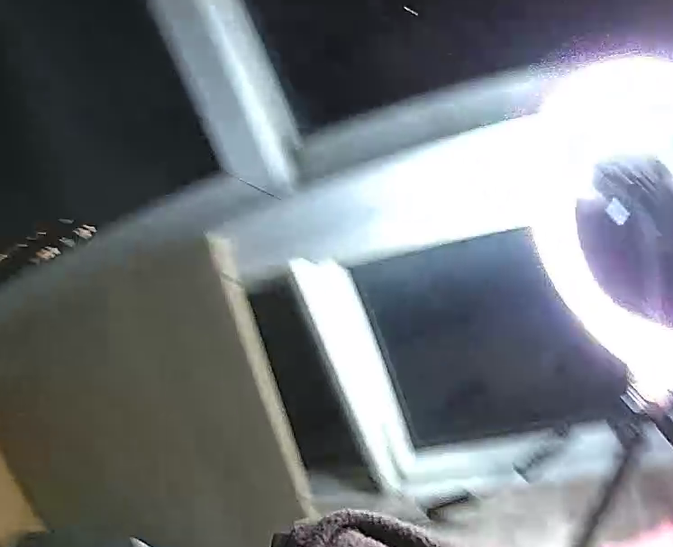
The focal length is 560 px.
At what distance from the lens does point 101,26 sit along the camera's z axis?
1.947 feet

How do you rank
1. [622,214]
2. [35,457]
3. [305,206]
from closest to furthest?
[622,214] < [305,206] < [35,457]

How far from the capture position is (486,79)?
0.535 metres

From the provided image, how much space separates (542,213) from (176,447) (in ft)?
1.718

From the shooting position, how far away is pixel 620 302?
0.456m

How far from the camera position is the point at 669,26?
0.464 metres

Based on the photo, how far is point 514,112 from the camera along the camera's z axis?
515mm

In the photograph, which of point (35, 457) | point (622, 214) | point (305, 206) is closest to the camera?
point (622, 214)

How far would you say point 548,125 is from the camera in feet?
1.598

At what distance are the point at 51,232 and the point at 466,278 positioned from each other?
0.564 m

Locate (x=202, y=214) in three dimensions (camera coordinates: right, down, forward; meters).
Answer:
(-0.149, -0.070, 0.616)

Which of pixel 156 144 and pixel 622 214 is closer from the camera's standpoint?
pixel 622 214

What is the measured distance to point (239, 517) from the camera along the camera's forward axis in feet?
2.184

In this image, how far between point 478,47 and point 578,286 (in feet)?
0.852

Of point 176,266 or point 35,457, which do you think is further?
point 35,457

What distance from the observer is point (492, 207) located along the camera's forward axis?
55.2cm

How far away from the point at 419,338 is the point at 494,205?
8.29 inches

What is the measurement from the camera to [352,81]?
1.891ft

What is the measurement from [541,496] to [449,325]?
23.2 centimetres

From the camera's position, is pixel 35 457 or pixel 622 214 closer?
pixel 622 214

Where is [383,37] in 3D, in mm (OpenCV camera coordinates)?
(50, -254, 552)

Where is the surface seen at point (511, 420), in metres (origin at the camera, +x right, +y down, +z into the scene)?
(0.233, 0.185, 0.689)

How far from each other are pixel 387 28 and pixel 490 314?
34.8cm
